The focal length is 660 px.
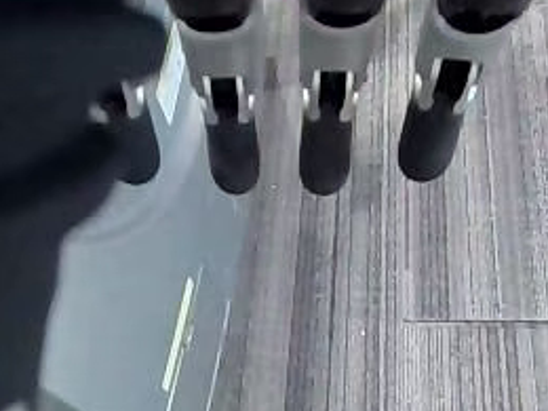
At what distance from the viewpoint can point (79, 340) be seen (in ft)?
1.21

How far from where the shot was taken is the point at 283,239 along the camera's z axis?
27.27 inches

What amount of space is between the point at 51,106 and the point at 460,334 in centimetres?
57.7

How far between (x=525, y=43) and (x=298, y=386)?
1.613 ft

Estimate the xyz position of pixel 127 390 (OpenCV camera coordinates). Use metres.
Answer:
(-0.096, 0.121, 0.425)

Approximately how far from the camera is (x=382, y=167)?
72.4 centimetres

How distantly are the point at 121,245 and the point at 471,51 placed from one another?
0.32 meters

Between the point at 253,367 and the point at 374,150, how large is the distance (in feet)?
0.92

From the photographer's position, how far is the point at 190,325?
0.56 meters

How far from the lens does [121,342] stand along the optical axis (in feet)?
1.37

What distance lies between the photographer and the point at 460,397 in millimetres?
561

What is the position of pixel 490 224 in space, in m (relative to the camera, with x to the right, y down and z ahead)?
(0.217, 0.019, 0.656)

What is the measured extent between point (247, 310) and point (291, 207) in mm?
129

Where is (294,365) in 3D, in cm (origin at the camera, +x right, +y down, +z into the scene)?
(1.9, 15.0, 60.5)

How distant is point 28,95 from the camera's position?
2.55 inches

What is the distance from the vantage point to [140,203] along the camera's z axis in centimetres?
45.4

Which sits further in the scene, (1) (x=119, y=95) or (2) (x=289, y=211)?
(2) (x=289, y=211)

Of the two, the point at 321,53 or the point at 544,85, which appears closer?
the point at 321,53

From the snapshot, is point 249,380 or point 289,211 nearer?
point 249,380

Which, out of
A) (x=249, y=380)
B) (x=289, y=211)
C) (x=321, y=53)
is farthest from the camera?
(x=289, y=211)

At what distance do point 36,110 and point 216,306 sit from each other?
0.57m

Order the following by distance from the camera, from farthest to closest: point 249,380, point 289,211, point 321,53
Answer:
1. point 289,211
2. point 249,380
3. point 321,53

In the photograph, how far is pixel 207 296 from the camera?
601 mm
